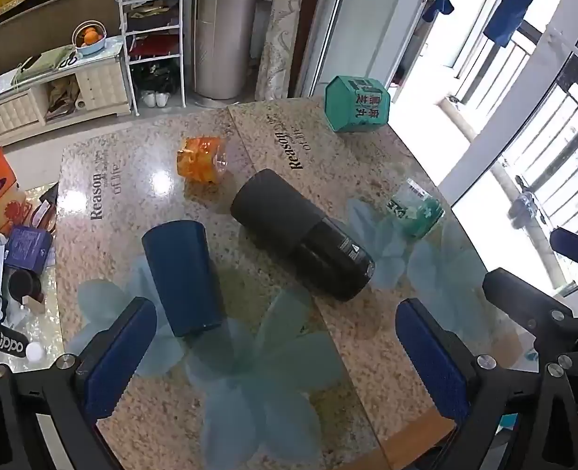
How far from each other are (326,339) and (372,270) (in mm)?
100

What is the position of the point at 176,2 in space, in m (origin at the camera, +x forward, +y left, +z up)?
(0.997, 0.556, 1.149)

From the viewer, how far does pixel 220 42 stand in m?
1.263

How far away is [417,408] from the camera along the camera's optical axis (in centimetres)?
29.9

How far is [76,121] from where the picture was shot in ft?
4.201

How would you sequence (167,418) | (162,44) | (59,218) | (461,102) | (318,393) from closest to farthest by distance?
(167,418), (318,393), (59,218), (162,44), (461,102)

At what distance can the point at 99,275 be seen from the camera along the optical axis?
0.307m

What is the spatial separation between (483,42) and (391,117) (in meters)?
1.225

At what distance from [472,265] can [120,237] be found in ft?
1.823

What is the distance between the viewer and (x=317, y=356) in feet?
1.043

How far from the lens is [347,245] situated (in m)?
0.315

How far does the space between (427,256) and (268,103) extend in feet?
1.326

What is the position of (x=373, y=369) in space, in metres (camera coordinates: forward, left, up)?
(0.320, -0.106, -0.168)

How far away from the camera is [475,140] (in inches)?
25.77

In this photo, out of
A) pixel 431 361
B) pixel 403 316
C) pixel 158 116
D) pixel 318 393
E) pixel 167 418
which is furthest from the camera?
pixel 158 116

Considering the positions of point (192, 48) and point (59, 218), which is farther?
point (192, 48)

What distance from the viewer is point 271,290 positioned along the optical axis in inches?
13.68

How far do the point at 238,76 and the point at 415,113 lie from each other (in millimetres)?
1420

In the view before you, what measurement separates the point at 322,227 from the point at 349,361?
16.7 cm

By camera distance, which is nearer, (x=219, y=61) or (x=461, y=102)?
(x=219, y=61)

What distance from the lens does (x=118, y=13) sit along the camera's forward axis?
3.559 ft

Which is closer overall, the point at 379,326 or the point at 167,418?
the point at 167,418

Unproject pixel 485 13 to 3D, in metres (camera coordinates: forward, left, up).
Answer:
(1.381, -1.642, 1.764)
